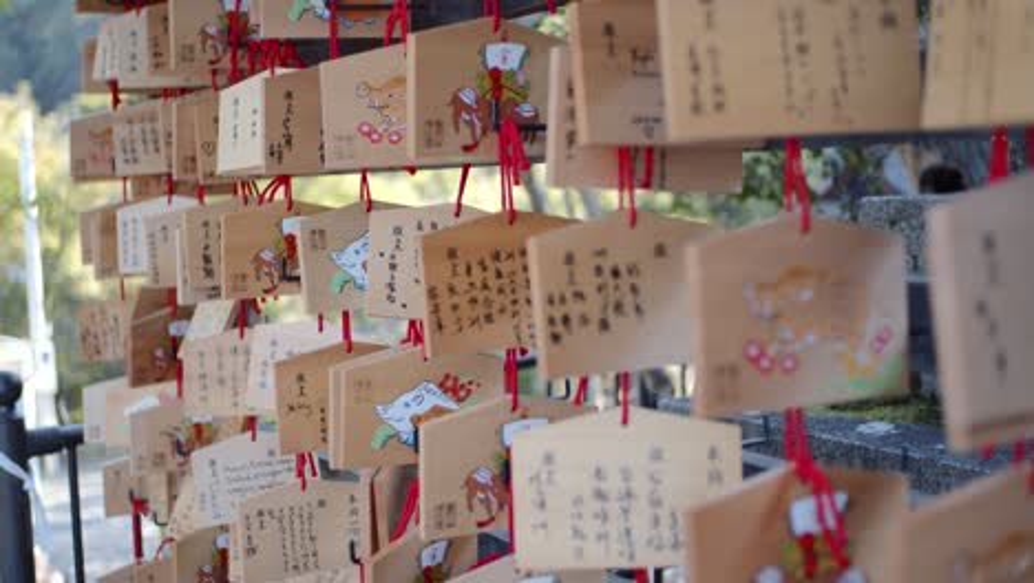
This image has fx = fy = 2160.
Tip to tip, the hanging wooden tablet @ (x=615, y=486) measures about 14 cm.
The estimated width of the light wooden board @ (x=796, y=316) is 12 cm.
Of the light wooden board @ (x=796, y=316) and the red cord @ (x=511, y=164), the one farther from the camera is the red cord.
